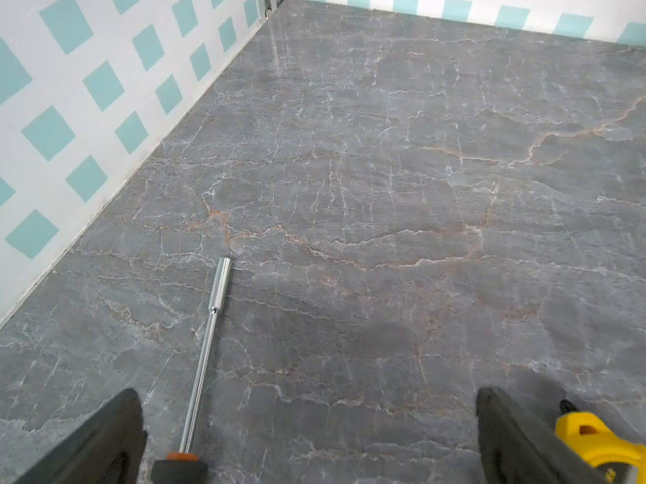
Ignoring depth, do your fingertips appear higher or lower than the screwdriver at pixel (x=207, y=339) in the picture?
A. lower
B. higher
A. lower

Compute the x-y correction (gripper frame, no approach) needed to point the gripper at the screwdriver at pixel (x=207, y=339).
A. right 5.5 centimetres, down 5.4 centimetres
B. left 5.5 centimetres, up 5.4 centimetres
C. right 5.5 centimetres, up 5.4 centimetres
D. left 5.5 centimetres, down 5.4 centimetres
D. left 5.5 centimetres, down 5.4 centimetres

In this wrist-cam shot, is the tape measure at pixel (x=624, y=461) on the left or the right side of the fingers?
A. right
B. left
A. right

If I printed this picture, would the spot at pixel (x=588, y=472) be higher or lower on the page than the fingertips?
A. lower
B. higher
A. lower

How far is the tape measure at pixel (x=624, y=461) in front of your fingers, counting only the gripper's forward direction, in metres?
0.015 metres.

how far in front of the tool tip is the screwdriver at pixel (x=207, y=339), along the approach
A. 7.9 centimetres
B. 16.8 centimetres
A. 7.9 centimetres

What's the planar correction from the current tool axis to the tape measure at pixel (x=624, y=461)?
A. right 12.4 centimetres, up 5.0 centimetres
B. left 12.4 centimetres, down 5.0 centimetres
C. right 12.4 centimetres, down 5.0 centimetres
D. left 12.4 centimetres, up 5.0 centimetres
C. right 12.4 centimetres, down 5.0 centimetres

